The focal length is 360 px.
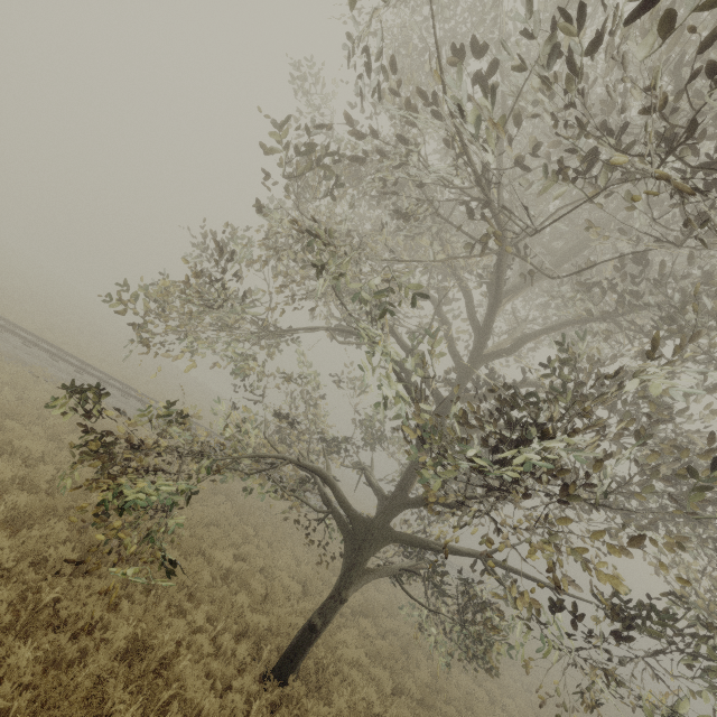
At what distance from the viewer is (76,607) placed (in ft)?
18.7

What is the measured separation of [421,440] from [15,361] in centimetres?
1666

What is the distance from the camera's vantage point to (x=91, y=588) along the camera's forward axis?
6.41 metres

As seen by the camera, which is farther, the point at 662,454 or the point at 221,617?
the point at 221,617

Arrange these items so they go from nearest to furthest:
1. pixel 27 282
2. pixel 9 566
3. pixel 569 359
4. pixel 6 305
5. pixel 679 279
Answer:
pixel 569 359, pixel 679 279, pixel 9 566, pixel 6 305, pixel 27 282

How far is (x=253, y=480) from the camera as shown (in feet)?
29.9

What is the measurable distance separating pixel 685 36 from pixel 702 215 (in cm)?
367

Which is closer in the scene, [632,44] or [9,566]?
[9,566]

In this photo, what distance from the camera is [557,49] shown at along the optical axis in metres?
2.69

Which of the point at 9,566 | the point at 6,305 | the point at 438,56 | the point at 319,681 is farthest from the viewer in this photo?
the point at 6,305

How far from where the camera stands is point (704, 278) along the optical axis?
606cm

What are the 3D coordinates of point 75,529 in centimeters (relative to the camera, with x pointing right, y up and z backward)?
(-606, -366, -768)

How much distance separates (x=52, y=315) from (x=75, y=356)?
12.2 m

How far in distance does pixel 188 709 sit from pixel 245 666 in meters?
2.03

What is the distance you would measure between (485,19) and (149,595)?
45.9ft

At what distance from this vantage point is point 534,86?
3.21 metres

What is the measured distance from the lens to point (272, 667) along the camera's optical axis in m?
7.49

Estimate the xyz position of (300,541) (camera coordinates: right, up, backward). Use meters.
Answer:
(-2.52, -7.99, -15.63)

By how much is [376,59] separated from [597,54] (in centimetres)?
588

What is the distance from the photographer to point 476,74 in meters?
4.05

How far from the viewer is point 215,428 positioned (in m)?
25.4
